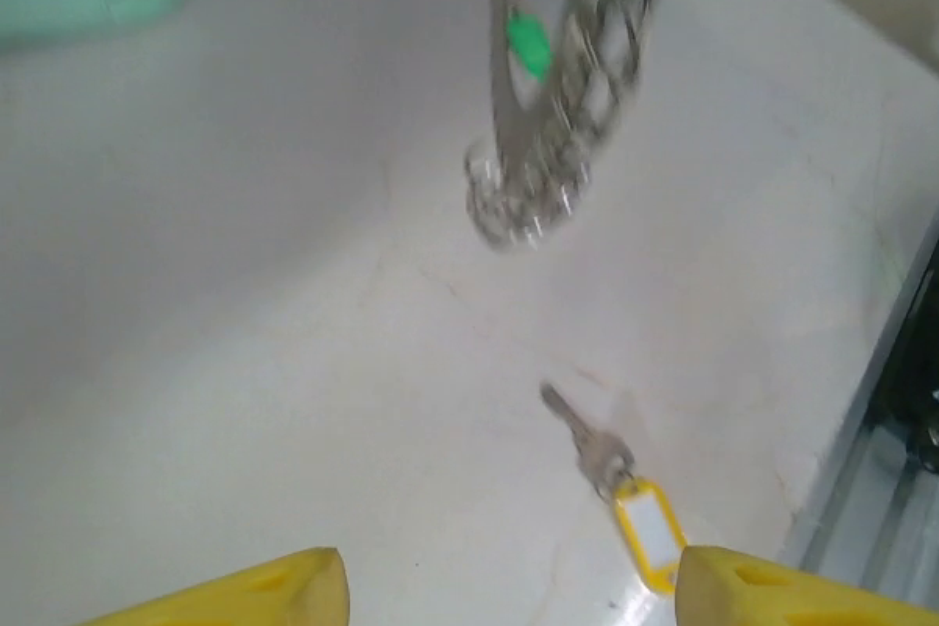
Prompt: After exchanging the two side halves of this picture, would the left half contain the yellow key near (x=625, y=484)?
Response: yes

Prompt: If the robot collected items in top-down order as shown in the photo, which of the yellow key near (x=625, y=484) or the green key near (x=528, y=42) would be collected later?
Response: the yellow key

